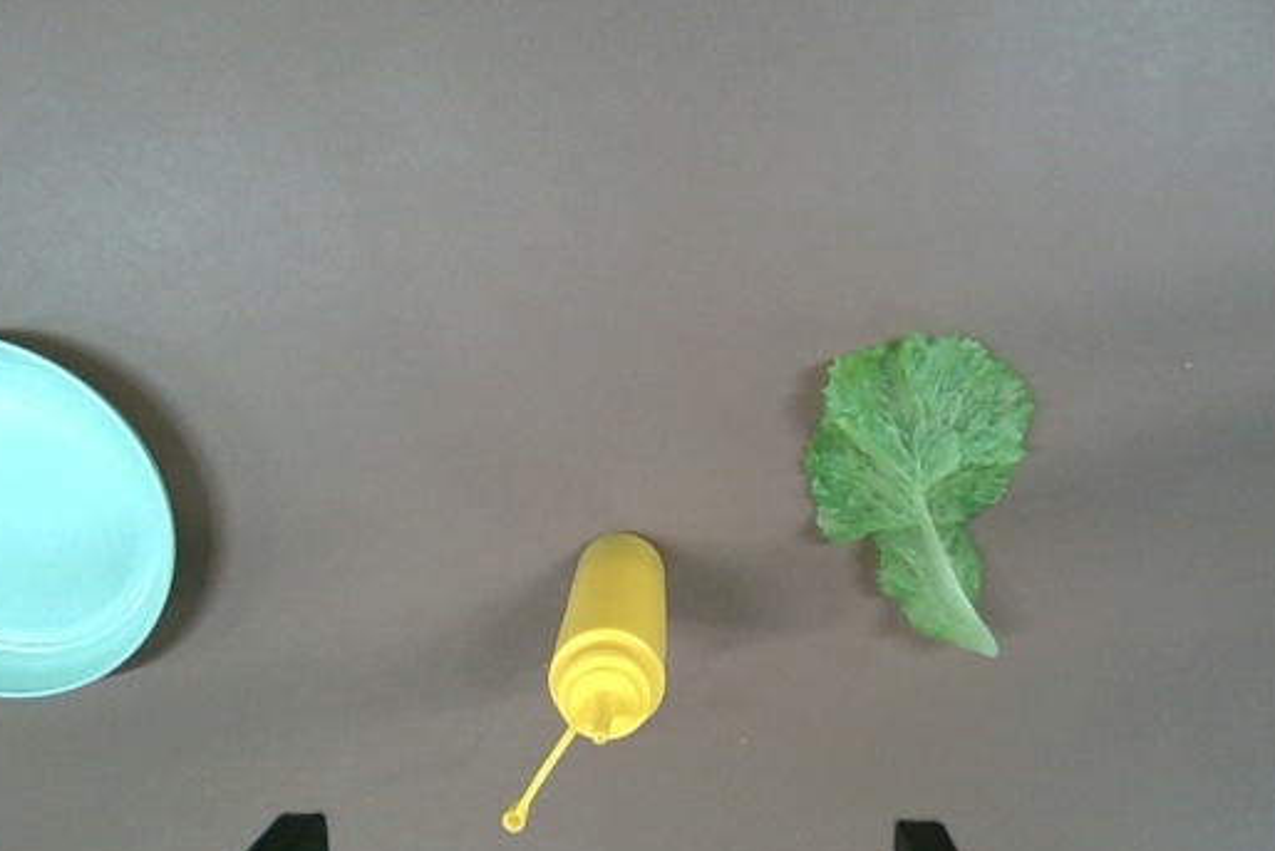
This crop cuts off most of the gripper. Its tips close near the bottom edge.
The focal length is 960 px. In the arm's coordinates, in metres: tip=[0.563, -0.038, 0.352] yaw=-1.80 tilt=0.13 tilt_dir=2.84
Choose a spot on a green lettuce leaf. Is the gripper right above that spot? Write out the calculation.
Green lettuce leaf: at (916, 445)
Going straight down, the gripper lands at: (661, 444)
Offset right in the image ≈ 0.129 m
Offset up in the image ≈ 0.001 m
Image right, in the arm's axes = (cos(yaw), sin(yaw)) = (cos(-1.80), sin(-1.80)) = (-0.227, -0.974)
Image up, in the arm's axes = (-sin(yaw), cos(yaw)) = (0.974, -0.227)
Move = offset right × image right + offset up × image up = 0.129 × (-0.227, -0.974) + 0.001 × (0.974, -0.227) = (-0.028, -0.126) m
Goal = tip + move = (0.563, -0.038) + (-0.028, -0.126) = (0.535, -0.164) m
Distance to move = √((-0.028)² + (-0.126)²) = 0.129 m
Lined up (within 0.02 m)? 0.129 ≥ 0.02, so no
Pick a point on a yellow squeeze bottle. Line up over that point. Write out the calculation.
Yellow squeeze bottle: at (608, 668)
Going straight down, the gripper lands at: (661, 444)
Offset right in the image ≈ -0.019 m
Offset up in the image ≈ -0.062 m
Image right, in the arm's axes = (cos(yaw), sin(yaw)) = (cos(-1.80), sin(-1.80)) = (-0.227, -0.974)
Image up, in the arm's axes = (-sin(yaw), cos(yaw)) = (0.974, -0.227)
Move = offset right × image right + offset up × image up = -0.019 × (-0.227, -0.974) + (-0.062) × (0.974, -0.227) = (-0.056, 0.033) m
Goal = tip + move = (0.563, -0.038) + (-0.056, 0.033) = (0.507, -0.005) m
Distance to move = √((-0.056)² + 0.033²) = 0.065 m
Lined up before the move (within 0.02 m)? 0.065 ≥ 0.02, so no
